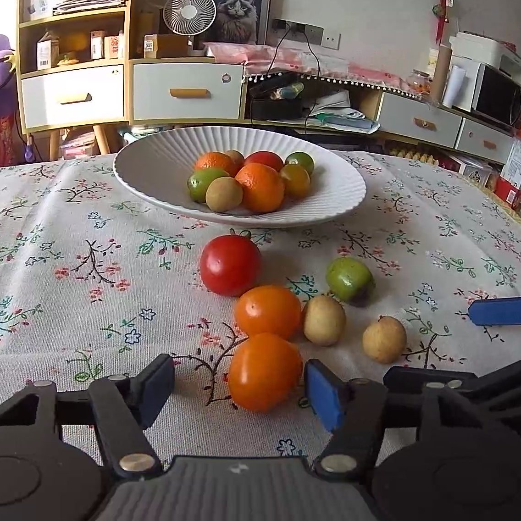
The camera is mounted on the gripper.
The real-world width of the red tomato @ column 230, row 263 is close to thirty-five millimetres.
From the camera's viewpoint, the closer of the small tan fruit @ column 385, row 338 and the green fruit @ column 349, row 278 is the small tan fruit.
